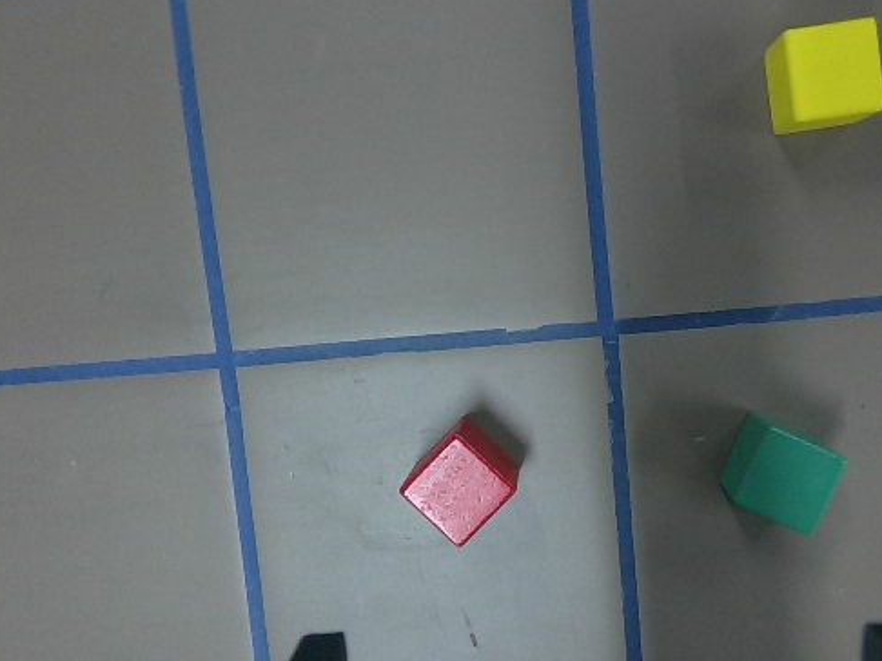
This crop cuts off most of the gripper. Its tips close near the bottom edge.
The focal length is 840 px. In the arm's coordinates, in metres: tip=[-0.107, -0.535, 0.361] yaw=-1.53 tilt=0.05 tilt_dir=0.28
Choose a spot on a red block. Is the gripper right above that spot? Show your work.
Red block: at (465, 478)
Spot straight below the gripper: (564, 397)
Gap right in the image ~ -0.058 m
Gap up in the image ~ -0.040 m
Image right, in the arm's axes = (cos(yaw), sin(yaw)) = (cos(-1.53), sin(-1.53)) = (0.041, -0.999)
Image up, in the arm's axes = (-sin(yaw), cos(yaw)) = (0.999, 0.041)
Move = gap right * image right + gap up * image up = -0.058 * (0.041, -0.999) + (-0.040) * (0.999, 0.041) = (-0.042, 0.056) m
Target = tip + move = (-0.107, -0.535) + (-0.042, 0.056) = (-0.149, -0.479) m
Length of the move = sqrt((-0.042)**2 + 0.056**2) = 0.070 m
Lined up (within 0.02 m)? 0.070 >= 0.02, so no
